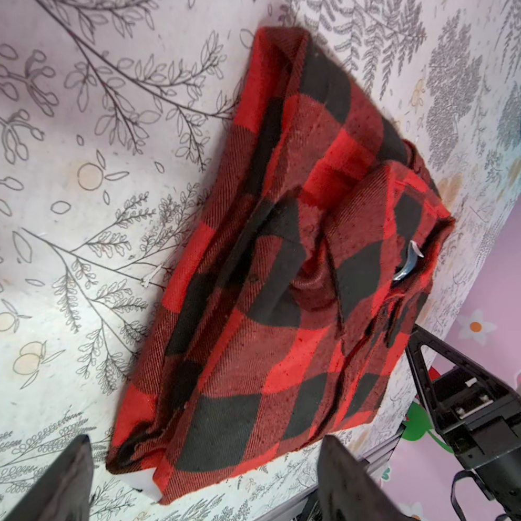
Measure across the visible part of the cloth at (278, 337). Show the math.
Real size ≈ 18.5 cm
Endpoints: (228, 477), (366, 98)
Size in the image = √((366 − 228)² + (477 − 98)²) = 403 px
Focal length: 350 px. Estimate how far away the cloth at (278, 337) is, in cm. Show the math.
Distance = focal length × real size / size in the image = 350 × 18.5 / 403 = 16.1 cm
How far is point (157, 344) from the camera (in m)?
0.156
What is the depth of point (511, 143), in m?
0.458
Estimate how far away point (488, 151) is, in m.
0.407
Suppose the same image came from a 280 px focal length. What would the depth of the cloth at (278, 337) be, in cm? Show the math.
Distance = focal length × real size / size in the image = 280 × 18.5 / 403 = 12.9 cm
